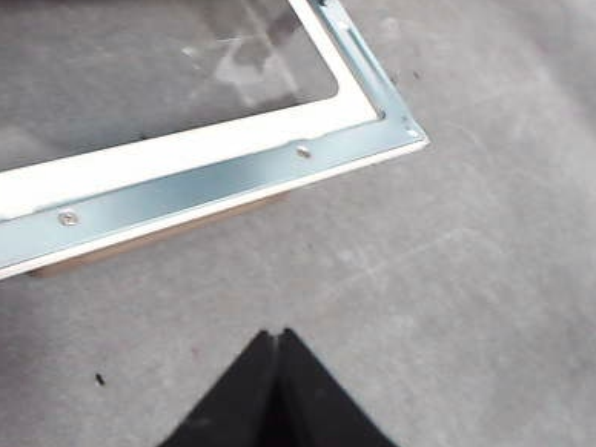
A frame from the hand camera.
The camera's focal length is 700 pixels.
How far is the point at (237, 363) from me, looking through this camera?
A: 10.8 centimetres
B: 6.7 centimetres
C: 4.1 centimetres
=> A
If you stretched a string from the point at (237, 363) straight to the point at (134, 34), how long would it be?
A: 14.3 centimetres
B: 31.2 centimetres
=> B
Work out how far the point at (246, 231) is from the camera's viewpoint.
A: 77.2 centimetres
B: 35.8 centimetres
=> B
Depth to the point at (355, 9), please.
A: 48.8 centimetres
B: 121.3 centimetres
C: 31.0 centimetres
D: 76.9 centimetres
=> A
Say the depth of the point at (251, 74).
A: 41.1 centimetres
B: 73.5 centimetres
=> A
